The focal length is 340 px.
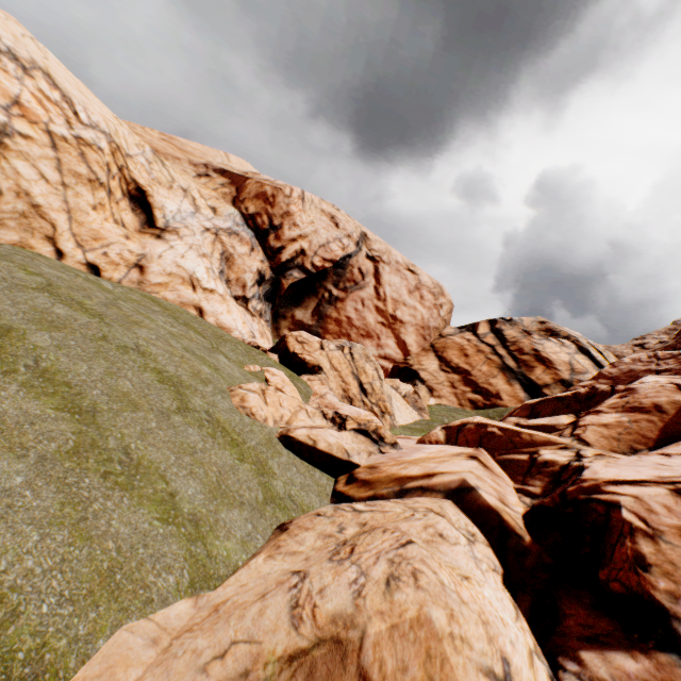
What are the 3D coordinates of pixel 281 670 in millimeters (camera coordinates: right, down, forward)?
(-709, 3965, 4086)

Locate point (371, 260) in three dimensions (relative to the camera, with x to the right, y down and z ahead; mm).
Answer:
(3371, -8626, 36562)

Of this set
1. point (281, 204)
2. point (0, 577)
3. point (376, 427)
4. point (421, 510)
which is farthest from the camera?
point (281, 204)

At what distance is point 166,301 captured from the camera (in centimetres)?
1962

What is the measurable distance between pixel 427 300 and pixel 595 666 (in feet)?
118

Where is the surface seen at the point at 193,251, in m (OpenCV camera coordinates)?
(-10.46, -6.30, 24.16)

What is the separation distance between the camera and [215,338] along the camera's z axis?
1803 cm

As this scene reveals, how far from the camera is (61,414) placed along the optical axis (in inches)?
290

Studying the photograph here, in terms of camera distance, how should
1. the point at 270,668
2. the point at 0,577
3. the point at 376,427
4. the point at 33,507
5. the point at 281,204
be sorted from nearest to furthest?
1. the point at 270,668
2. the point at 0,577
3. the point at 33,507
4. the point at 376,427
5. the point at 281,204

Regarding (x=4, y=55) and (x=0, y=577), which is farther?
(x=4, y=55)

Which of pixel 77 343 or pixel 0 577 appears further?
pixel 77 343

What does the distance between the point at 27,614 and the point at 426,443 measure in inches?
554

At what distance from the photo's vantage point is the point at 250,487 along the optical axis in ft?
29.5

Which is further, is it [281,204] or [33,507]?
[281,204]

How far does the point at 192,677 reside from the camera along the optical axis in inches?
163

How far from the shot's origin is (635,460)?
9.40 meters

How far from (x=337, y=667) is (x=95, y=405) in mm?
7386

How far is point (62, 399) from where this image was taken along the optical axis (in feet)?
25.4

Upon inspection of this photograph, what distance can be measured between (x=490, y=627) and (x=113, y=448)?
302 inches

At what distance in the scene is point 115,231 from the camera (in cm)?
1988

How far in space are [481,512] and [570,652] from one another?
3504mm

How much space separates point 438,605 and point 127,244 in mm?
23055

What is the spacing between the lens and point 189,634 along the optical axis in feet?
16.0
